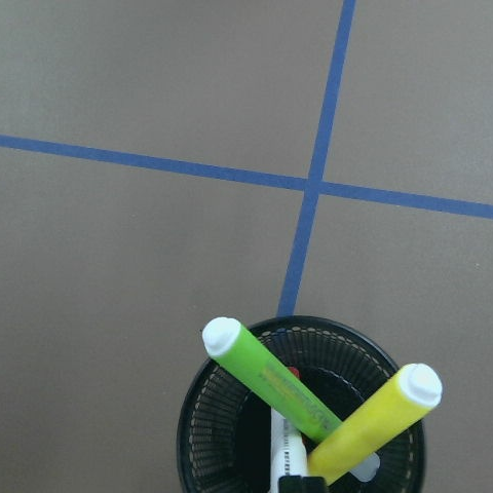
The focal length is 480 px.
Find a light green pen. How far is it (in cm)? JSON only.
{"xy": [229, 341], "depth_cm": 15.9}
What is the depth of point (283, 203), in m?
0.325
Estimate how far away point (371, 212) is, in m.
0.316
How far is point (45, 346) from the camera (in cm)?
30.1
